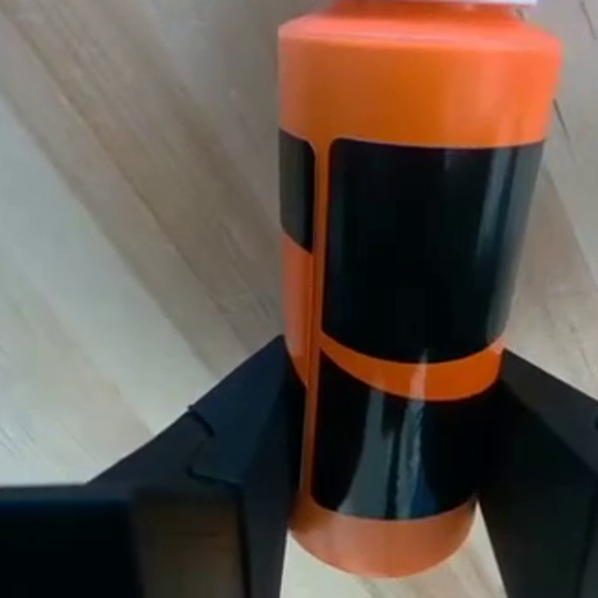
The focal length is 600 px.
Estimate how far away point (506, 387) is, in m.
0.081
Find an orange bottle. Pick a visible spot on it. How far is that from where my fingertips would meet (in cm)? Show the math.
Where the fingertips would meet: at (391, 365), depth ~ 10.9 cm
Orange bottle: at (416, 65), depth ~ 6.0 cm
Ahead = object depth - fingertip depth = 6.0 - 10.9 = -4.9 cm
Right of the fingertips ~ -0.2 cm
Down from the fingertips ~ -3.8 cm
Straight-line distance = sqrt(ahead**2 + right**2 + down**2) = sqrt((-4.9)**2 + (-0.2)**2 + (-3.8)**2) = 6.2 cm
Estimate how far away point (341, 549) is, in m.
0.084
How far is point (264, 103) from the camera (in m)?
0.091
